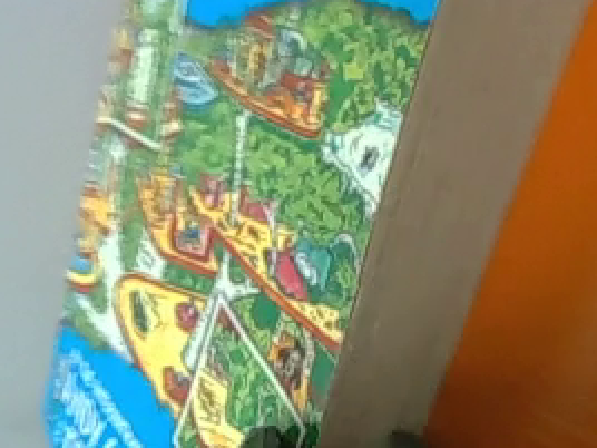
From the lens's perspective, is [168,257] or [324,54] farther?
[168,257]

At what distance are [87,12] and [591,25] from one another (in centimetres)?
22.4

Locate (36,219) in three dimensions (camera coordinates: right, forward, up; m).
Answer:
(-0.119, 0.410, 0.001)

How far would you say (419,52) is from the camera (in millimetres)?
114

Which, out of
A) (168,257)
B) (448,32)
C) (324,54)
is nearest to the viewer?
(448,32)

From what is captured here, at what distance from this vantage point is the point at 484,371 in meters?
0.13

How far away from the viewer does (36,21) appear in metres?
0.30

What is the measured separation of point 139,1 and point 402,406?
13.6cm

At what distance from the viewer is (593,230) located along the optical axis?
11.2cm

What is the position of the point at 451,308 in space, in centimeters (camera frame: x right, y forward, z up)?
(2.3, 12.8, -1.3)

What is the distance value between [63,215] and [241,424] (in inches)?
11.19

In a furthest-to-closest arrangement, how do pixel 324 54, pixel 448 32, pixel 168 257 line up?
1. pixel 168 257
2. pixel 324 54
3. pixel 448 32

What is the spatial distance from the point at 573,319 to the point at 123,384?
4.70 inches

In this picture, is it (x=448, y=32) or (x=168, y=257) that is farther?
(x=168, y=257)

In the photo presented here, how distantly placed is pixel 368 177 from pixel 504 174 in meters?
0.02

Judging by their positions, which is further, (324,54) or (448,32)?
(324,54)

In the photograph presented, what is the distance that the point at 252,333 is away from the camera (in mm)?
148

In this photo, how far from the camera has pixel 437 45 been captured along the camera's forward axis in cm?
11.3

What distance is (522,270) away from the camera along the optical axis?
4.79 inches

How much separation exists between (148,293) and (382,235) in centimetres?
8.8

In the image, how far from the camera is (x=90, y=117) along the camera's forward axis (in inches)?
13.99

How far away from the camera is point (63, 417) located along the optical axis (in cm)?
24.3

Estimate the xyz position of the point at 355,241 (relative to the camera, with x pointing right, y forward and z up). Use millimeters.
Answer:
(8, 123, -3)
